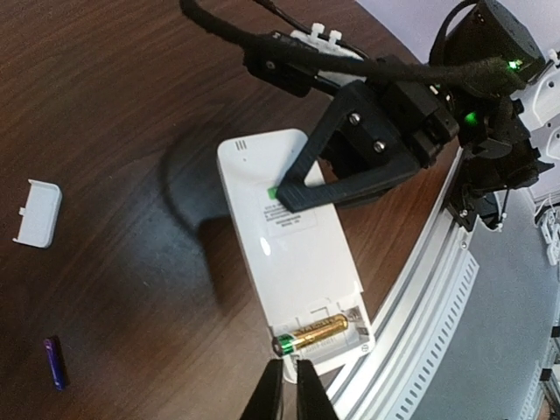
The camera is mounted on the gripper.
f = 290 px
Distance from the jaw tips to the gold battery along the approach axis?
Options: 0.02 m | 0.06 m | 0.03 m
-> 0.03 m
